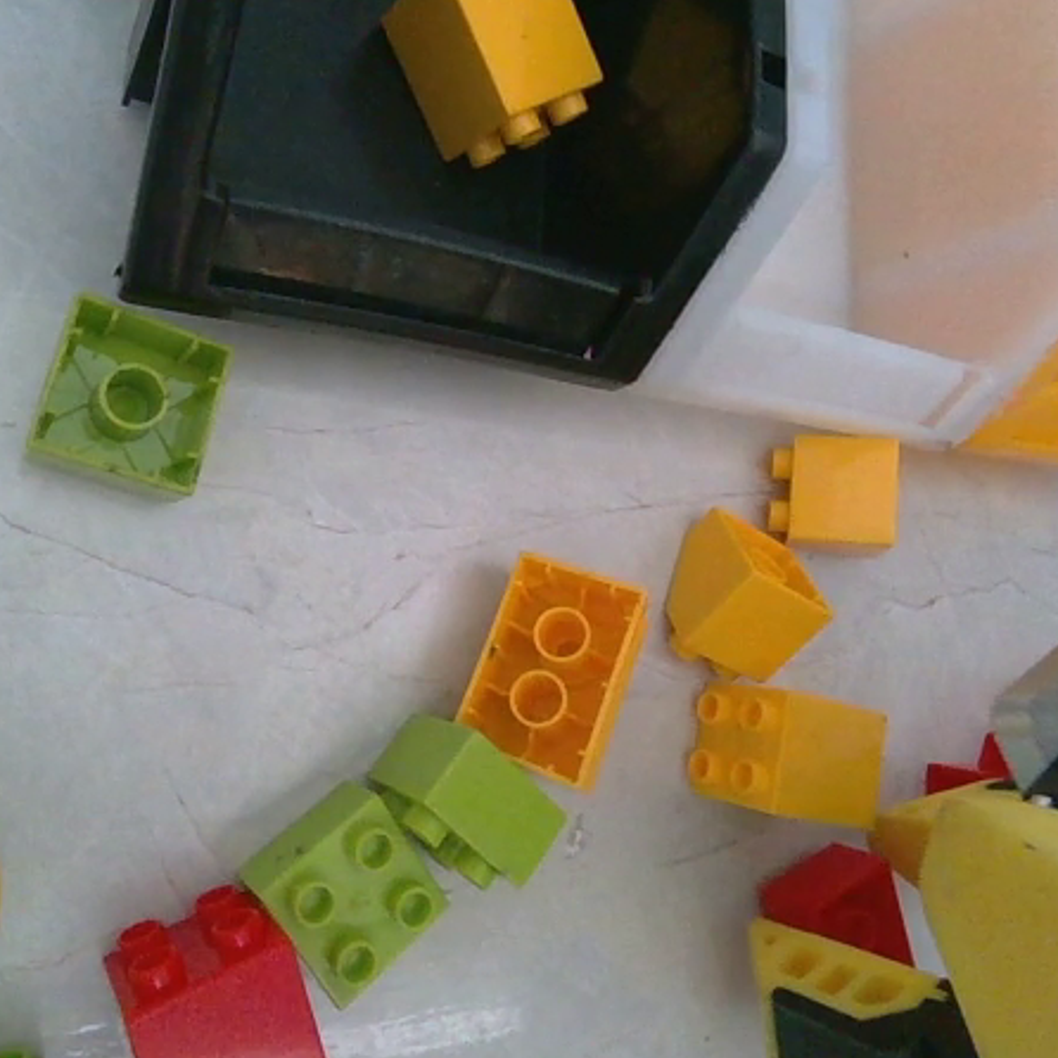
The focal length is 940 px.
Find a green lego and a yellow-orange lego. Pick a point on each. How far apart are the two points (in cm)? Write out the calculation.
Green lego: pixel (345, 881), depth ≈ 19.4 cm
Yellow-orange lego: pixel (549, 684), depth ≈ 21.6 cm
Difference across the image ≈ 5.8 cm
Depth difference = 21.6 - 19.4 = 2.2 cm
Distance = √(difference across the image² + depth difference²) = √(5.8² + 2.2²) = 6.2 cm
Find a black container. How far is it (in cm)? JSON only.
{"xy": [534, 228], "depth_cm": 25.0}
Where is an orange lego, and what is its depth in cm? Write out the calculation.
Position in the image: (781, 750)
Edge pixels: (697, 737), (880, 768)
Apparent span = √((880 - 697)² + (768 - 737)²) = 186 px
Actual span ≈ 4.8 cm
Distance from the camera = focal length × actual span / apparent span = 940 × 4.8 / 186 = 24.3 cm
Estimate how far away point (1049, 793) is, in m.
0.17
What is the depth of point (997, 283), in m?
0.26
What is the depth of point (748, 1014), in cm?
26.4
